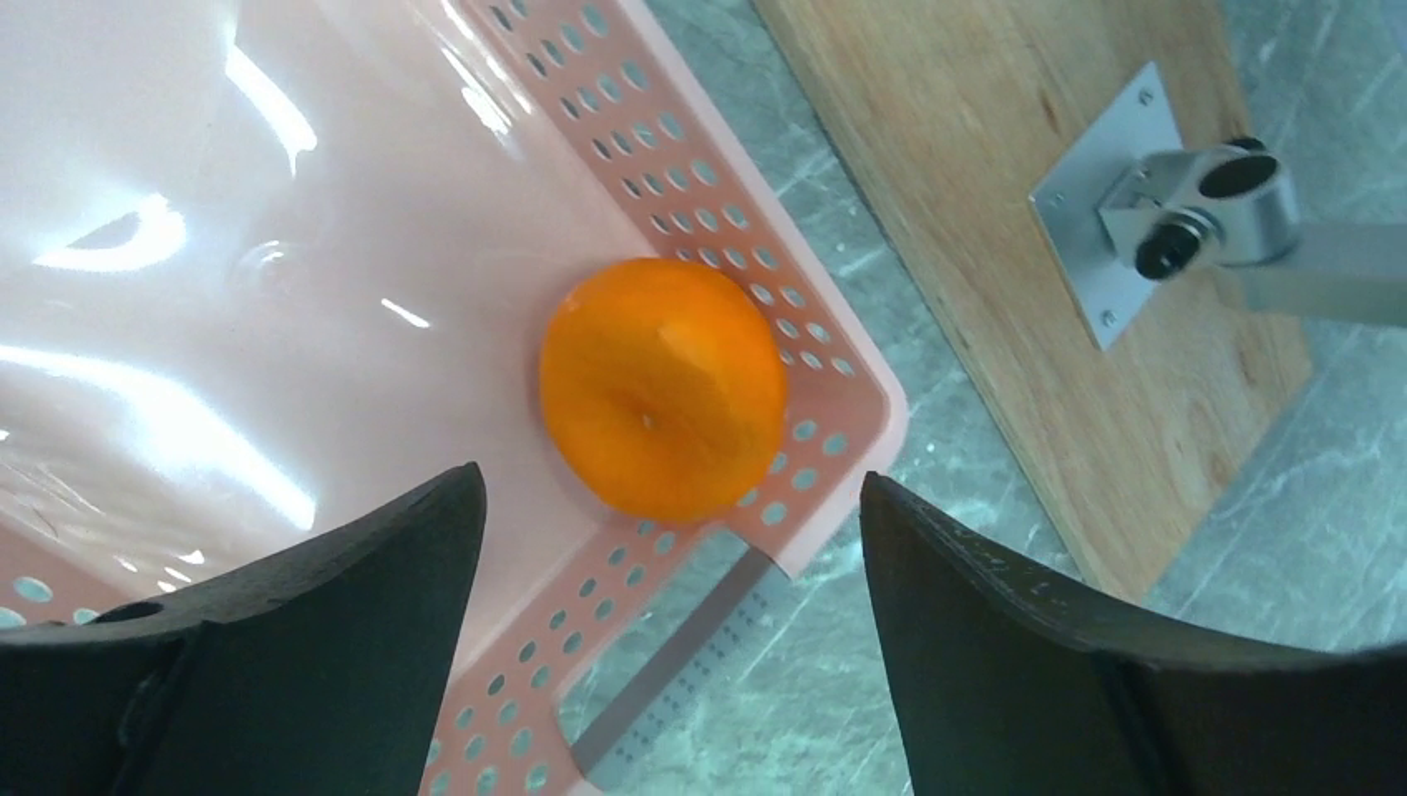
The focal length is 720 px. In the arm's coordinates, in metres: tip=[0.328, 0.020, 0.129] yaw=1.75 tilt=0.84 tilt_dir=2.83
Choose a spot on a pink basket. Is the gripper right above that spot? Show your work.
Pink basket: pixel (442, 150)
Going straight down, the gripper lands at: (561, 420)
Error right in the picture: about -0.027 m
Error up in the picture: about 0.081 m
Picture right, in the arm's axes = (cos(yaw), sin(yaw)) = (cos(1.75), sin(1.75)) = (-0.178, 0.984)
Picture up, in the arm's axes = (-sin(yaw), cos(yaw)) = (-0.984, -0.178)
Move = error right * picture right + error up * picture up = -0.027 * (-0.178, 0.984) + 0.081 * (-0.984, -0.178) = (-0.075, -0.041) m
New position = tip + move = (0.328, 0.020) + (-0.075, -0.041) = (0.253, -0.021) m
Length of the move = sqrt((-0.075)^2 + (-0.041)^2) = 0.085 m
Lined up (within 0.02 m)? 0.085 >= 0.02, so no
